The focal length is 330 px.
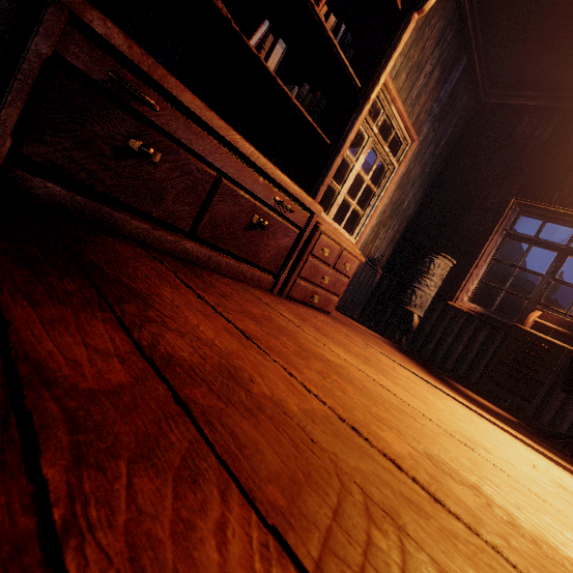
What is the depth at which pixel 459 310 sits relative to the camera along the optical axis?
461cm

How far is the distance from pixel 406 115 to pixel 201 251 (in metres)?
3.20

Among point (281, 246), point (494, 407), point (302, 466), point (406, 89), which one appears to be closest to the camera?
point (302, 466)

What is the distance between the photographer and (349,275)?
340 centimetres

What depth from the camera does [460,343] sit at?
4.51 meters

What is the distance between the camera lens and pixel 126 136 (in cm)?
152

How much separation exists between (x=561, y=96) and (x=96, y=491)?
626cm

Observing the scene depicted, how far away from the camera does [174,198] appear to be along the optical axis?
5.93 feet

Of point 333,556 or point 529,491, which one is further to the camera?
point 529,491

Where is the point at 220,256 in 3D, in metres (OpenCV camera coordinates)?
(-0.46, -0.21, 2.22)

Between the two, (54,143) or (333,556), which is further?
(54,143)

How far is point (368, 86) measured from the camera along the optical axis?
264cm

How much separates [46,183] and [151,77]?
67 centimetres

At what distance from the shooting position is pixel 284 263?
8.90 ft

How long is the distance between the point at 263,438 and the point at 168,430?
0.59 ft

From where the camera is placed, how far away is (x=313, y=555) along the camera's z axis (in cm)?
40

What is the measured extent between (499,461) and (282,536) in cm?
130

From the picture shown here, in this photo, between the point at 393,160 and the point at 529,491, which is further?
the point at 393,160

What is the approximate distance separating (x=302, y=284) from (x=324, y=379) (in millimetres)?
1812

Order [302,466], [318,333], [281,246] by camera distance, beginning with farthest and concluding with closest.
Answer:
[281,246], [318,333], [302,466]

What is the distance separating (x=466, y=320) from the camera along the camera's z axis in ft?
14.9

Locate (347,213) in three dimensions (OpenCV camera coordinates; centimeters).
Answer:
(74, -90, 414)

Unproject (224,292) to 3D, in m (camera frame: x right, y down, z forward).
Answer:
(-0.32, 0.03, 1.65)
